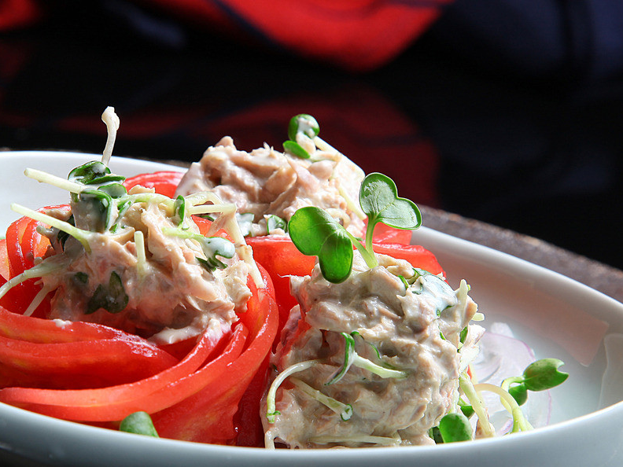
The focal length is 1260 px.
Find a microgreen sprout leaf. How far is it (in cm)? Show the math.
Pixel: (362, 362)
Edges: (344, 355), (404, 377)
Size in the image = √((404 − 344)² + (377 − 355)²) = 64 px
True size ≈ 1.2 cm
Distance from the camera = focal length × true size / size in the image = 1260 × 1.2 / 64 = 23.6 cm
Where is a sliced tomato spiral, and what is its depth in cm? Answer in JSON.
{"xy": [112, 355], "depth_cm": 24.0}
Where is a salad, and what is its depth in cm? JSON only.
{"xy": [226, 305], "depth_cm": 24.8}
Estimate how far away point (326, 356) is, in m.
0.248
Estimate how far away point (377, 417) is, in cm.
24.5
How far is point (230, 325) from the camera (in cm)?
24.9
